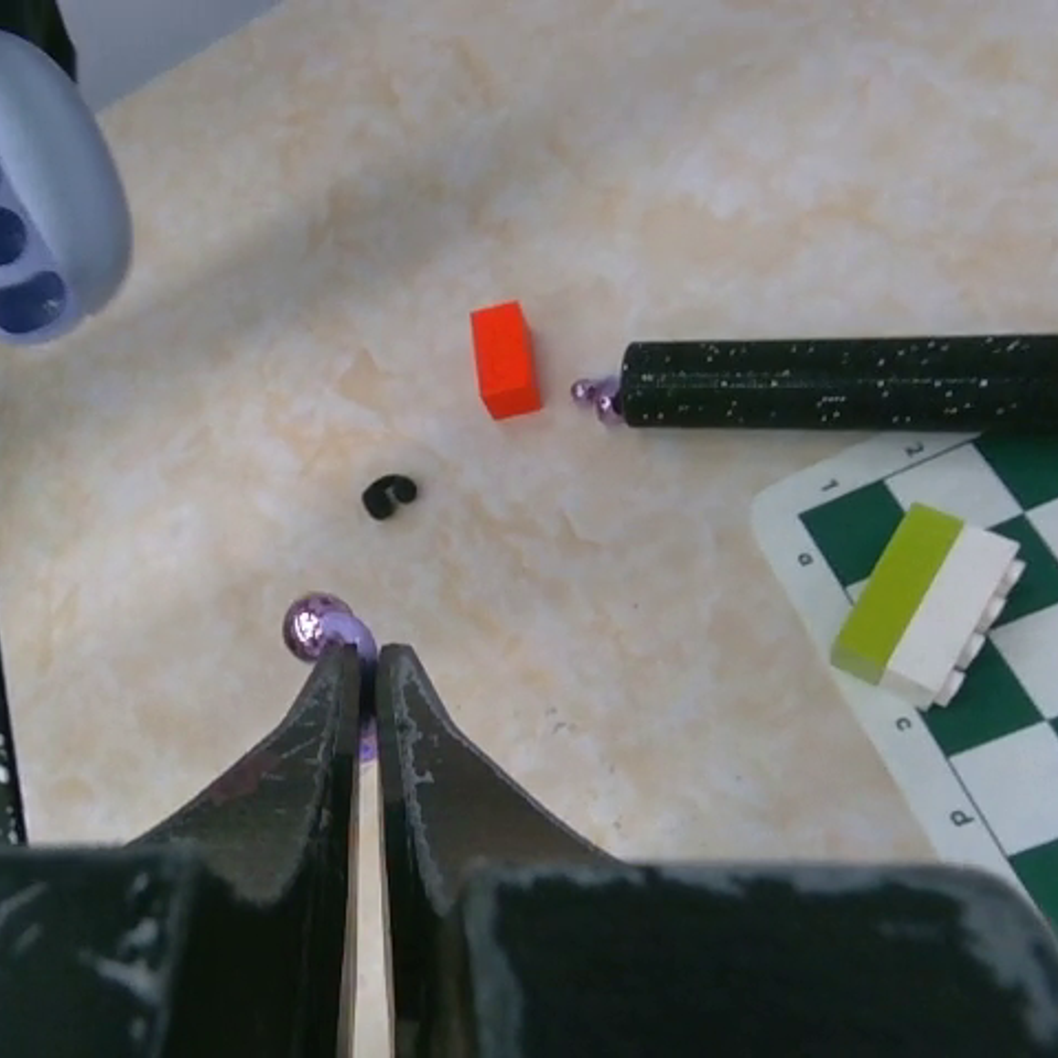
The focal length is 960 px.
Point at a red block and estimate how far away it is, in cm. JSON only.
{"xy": [501, 358], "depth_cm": 45.5}
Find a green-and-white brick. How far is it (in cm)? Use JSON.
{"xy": [922, 598], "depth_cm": 34.6}
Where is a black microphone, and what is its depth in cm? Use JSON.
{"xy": [873, 384], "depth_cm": 38.0}
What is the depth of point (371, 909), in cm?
10.8
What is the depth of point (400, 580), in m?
0.457
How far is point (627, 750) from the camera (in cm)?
39.3
